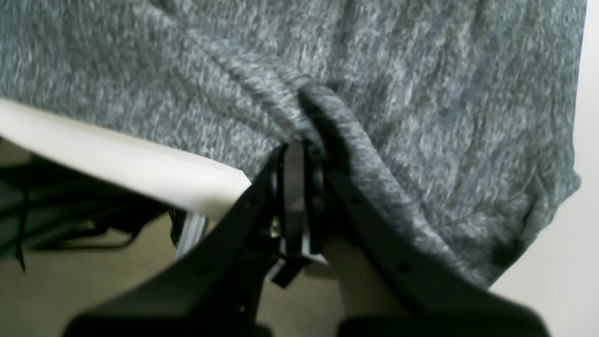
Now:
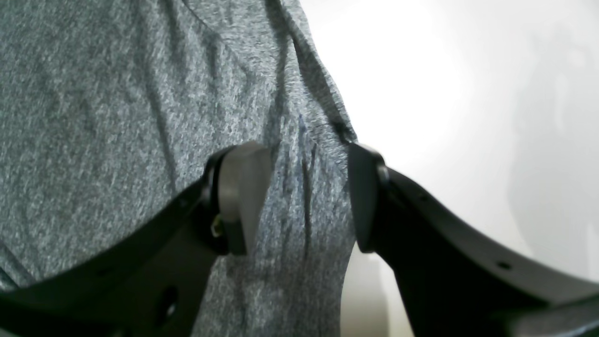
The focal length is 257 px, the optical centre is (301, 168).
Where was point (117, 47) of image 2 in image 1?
out of view
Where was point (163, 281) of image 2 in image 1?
on the gripper
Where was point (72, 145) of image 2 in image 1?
out of view
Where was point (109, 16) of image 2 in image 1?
out of view
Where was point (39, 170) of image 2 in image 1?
out of view
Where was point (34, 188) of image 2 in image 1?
out of view
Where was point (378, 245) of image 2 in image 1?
on the gripper
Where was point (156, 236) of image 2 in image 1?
on the gripper
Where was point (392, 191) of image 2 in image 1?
on the gripper
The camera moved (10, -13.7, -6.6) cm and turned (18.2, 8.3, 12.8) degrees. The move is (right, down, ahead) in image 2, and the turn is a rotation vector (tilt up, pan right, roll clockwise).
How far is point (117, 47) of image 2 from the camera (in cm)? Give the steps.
Same point in image 1: out of view, so can't triangulate
Depth by eye ≈ 19.1 cm
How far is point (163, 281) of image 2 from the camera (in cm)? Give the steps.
Same point in image 1: it moves with the camera, so can't triangulate
Depth by eye ≈ 6.2 cm
